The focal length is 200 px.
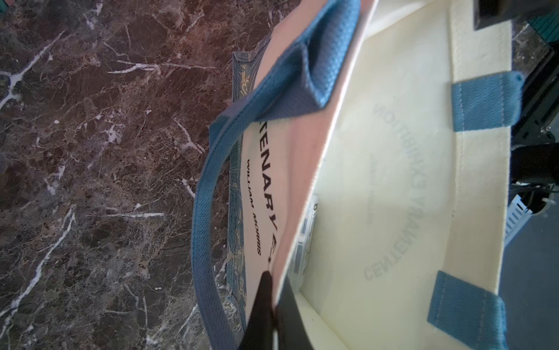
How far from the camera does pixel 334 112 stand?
0.225 feet

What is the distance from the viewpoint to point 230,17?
13.37 inches

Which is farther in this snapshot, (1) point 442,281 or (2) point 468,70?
(1) point 442,281

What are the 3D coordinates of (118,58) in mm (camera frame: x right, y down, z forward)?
(-256, -169, 319)

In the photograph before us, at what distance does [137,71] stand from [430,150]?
0.421 metres

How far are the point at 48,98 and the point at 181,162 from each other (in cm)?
22.2

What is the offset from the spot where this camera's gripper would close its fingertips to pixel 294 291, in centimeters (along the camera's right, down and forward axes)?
(2.7, 10.3, 16.9)

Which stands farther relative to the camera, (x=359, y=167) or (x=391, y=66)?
(x=359, y=167)

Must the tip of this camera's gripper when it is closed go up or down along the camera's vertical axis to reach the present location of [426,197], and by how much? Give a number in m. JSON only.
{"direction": "up", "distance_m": 0.024}

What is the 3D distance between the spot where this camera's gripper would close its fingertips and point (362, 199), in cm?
18.4

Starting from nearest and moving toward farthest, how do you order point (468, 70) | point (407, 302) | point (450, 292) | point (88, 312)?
point (468, 70) → point (450, 292) → point (407, 302) → point (88, 312)

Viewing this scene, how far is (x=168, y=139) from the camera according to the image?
0.322 metres

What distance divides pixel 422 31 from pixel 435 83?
1.66 inches

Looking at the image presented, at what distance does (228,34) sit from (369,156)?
0.981 ft

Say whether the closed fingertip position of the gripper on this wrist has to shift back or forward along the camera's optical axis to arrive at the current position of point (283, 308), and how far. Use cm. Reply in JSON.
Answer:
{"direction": "back", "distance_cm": 2.4}

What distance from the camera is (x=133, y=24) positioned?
1.061 feet

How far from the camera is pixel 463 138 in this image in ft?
0.560

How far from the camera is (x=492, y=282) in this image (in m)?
0.150

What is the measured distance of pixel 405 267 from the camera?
206 millimetres

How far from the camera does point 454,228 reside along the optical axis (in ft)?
0.604

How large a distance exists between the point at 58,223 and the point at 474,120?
1.732 ft

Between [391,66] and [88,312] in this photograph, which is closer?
[391,66]

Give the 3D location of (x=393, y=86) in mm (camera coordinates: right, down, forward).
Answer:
(116, -76, 192)

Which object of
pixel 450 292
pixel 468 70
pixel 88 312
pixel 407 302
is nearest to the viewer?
pixel 468 70

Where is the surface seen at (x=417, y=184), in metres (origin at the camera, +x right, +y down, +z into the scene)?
(0.148, 0.014, 0.203)

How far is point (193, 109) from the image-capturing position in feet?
1.078

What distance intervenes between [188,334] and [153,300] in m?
0.076
